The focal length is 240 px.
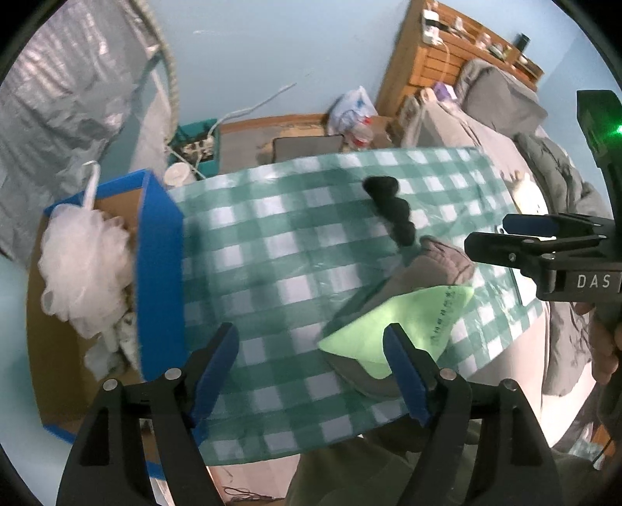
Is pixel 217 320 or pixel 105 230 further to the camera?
pixel 217 320

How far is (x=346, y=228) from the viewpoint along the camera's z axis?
0.311 m

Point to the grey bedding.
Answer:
[502, 101]

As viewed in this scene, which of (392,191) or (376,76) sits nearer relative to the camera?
(392,191)

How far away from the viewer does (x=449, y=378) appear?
0.068m

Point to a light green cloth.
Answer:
(393, 319)

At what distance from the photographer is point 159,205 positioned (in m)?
0.214

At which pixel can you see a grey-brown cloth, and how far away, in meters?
[424,269], 0.248 meters

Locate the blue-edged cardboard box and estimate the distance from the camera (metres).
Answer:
(159, 269), 0.207 metres

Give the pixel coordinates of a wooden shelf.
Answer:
(439, 51)

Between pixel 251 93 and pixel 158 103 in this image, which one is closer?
pixel 158 103

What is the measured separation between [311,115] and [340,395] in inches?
55.52

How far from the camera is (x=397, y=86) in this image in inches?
36.36

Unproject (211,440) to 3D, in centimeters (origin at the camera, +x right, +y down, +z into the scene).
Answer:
(-12.0, 21.8, 21.3)

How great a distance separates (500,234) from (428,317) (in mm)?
137

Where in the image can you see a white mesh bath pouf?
[84, 265]

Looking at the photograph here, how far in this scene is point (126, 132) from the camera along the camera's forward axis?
56.6cm

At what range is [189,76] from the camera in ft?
2.488

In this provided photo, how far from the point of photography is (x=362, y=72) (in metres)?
0.958

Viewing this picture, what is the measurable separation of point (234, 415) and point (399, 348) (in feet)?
0.763

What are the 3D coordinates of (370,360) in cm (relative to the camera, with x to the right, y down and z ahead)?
(6.5, 10.4, 23.0)

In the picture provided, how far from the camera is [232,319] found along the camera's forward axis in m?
0.263

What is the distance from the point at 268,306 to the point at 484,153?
20.83 inches
